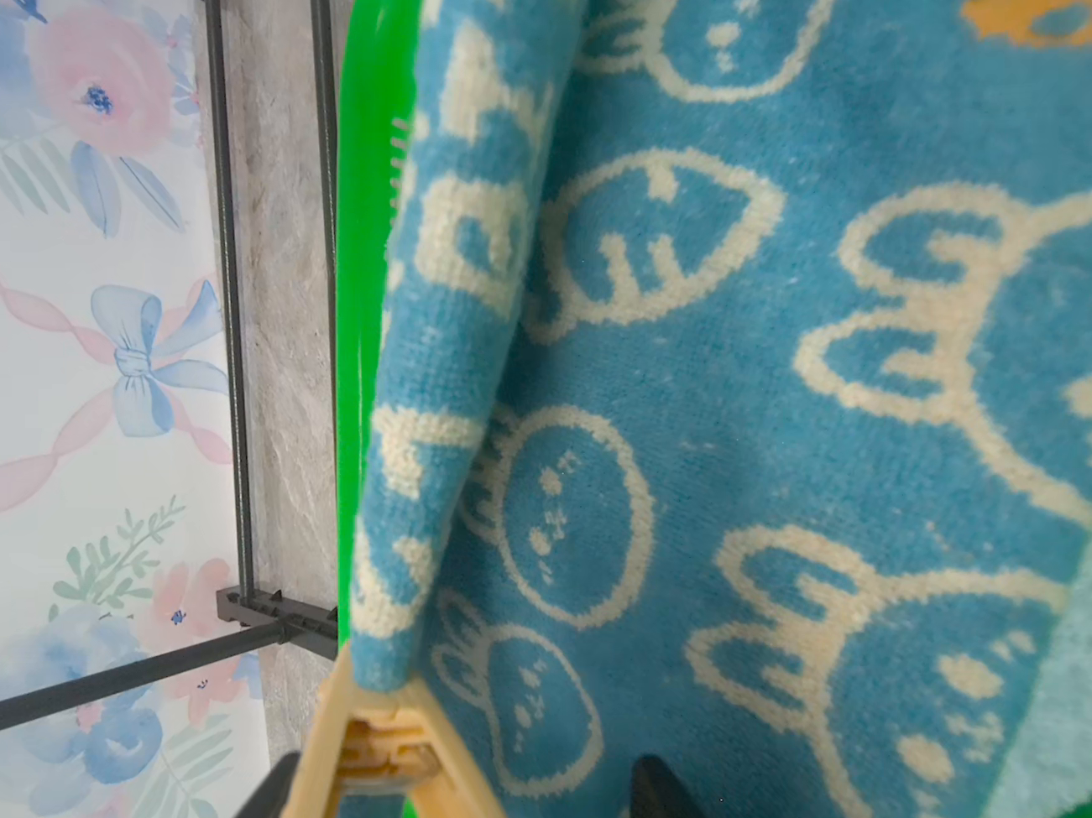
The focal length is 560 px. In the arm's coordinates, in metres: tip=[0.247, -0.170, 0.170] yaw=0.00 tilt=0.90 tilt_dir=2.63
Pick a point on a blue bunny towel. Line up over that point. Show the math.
Blue bunny towel: pixel (822, 380)
Going straight down, the gripper lands at: (627, 690)
Error right in the picture ≈ 0.033 m
Error up in the picture ≈ 0.062 m
Picture right, in the arm's axes = (cos(yaw), sin(yaw)) = (cos(0.00), sin(0.00)) = (1.000, 0.000)
Picture up, in the arm's axes = (-sin(yaw), cos(yaw)) = (0.000, 1.000)
Move = error right · picture right + error up · picture up = 0.033 · (1.000, 0.000) + 0.062 · (0.000, 1.000) = (0.033, 0.062) m
Target = tip + move = (0.247, -0.170) + (0.033, 0.062) = (0.280, -0.108) m
Distance to move = √(0.033² + 0.062²) = 0.070 m
Lined up to begin with (within 0.02 m)? 0.070 ≥ 0.02, so no
